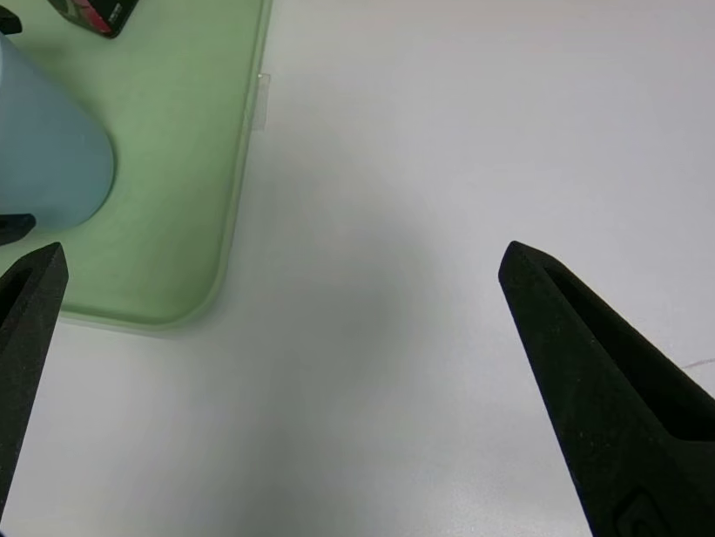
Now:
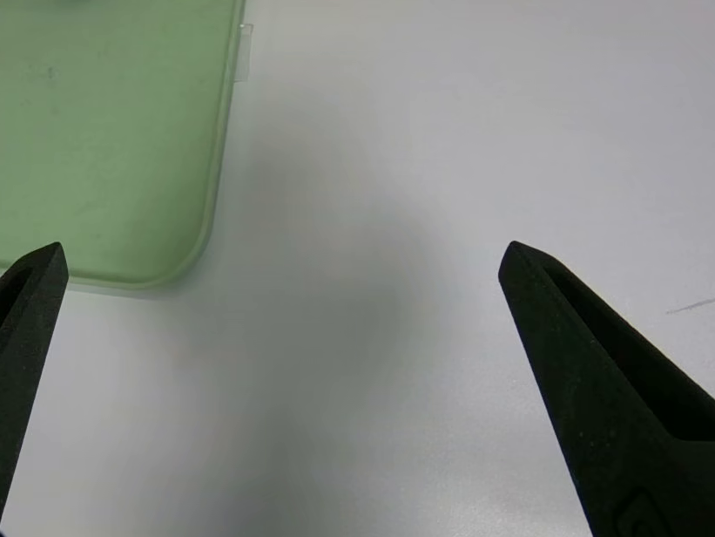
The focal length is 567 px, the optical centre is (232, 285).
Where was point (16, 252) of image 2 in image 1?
hidden
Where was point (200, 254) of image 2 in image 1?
[219, 294]
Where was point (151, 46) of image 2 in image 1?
[173, 90]
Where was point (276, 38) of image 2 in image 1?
[295, 87]
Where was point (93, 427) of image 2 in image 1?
[111, 459]
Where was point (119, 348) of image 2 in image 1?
[138, 382]
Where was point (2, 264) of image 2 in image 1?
hidden
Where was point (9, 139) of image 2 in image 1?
hidden
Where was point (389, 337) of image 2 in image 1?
[401, 380]
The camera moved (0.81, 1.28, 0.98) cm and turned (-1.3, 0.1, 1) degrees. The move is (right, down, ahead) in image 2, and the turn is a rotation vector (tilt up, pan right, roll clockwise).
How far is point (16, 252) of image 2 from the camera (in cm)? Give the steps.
Same point in image 1: hidden, so can't triangulate
Depth ≈ 29.8 cm
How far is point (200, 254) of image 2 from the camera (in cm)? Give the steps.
Same point in image 1: (219, 294)
Lens distortion: small
Corrected for the turn = (219, 294) rotated by (1.3, -0.1, -1) degrees = (218, 281)
Disparity in y = 281 − 254 = 27 px
Pixels from centre = 281 − 285 = -4 px
Depth = (focal length × move down − pixels from centre × move ahead) ÷ disparity = (567 × 1.28 − (-4) × 0.98) ÷ 27 = (725.76 − (-3.92)) ÷ 27 = 729.68 ÷ 27 = 27.0 cm
